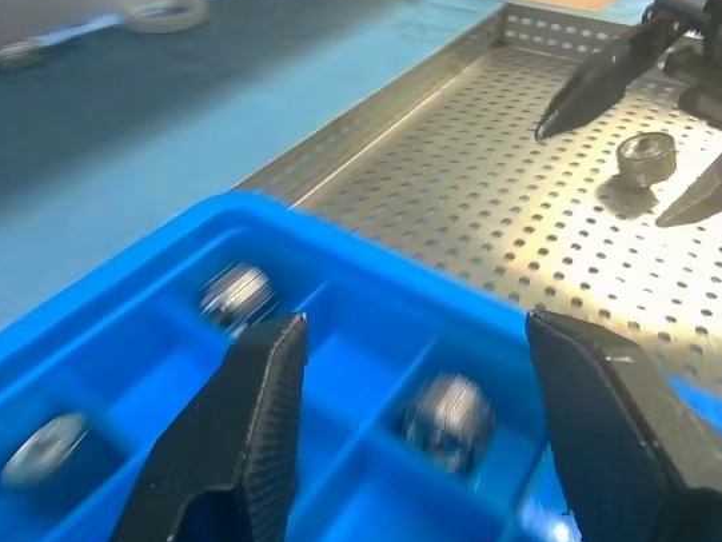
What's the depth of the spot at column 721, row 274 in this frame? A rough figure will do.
About 12 in.
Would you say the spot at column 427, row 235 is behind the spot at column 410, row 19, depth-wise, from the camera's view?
No.
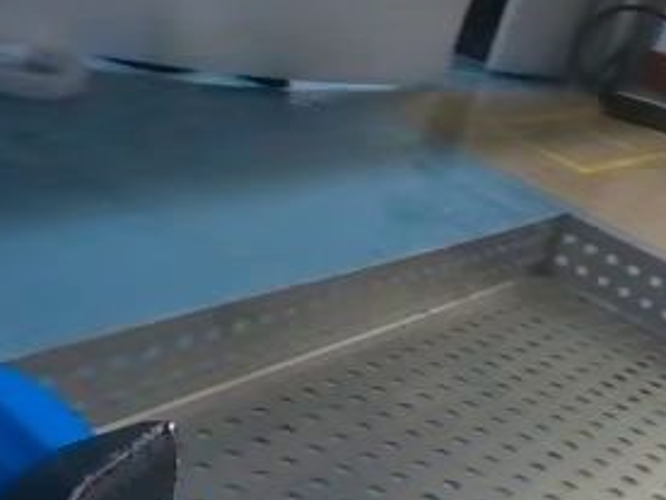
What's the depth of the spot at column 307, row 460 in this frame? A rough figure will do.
About 14 in.
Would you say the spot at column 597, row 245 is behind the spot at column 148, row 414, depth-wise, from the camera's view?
Yes.
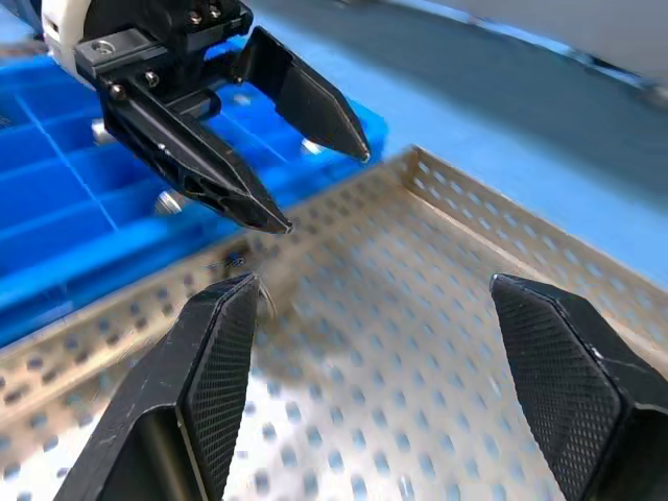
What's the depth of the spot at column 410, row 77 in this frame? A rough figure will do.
About 18 in.
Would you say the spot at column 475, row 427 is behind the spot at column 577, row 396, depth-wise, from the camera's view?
Yes.
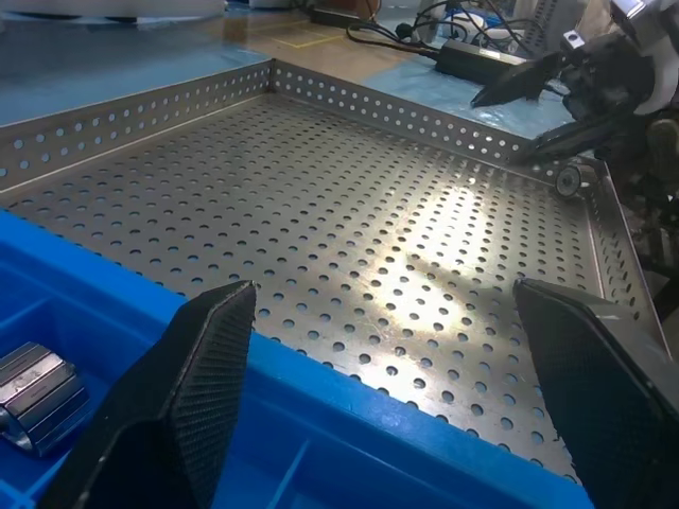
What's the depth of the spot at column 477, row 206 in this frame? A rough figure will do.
About 15 in.
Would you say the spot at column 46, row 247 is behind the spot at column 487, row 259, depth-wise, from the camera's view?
No.
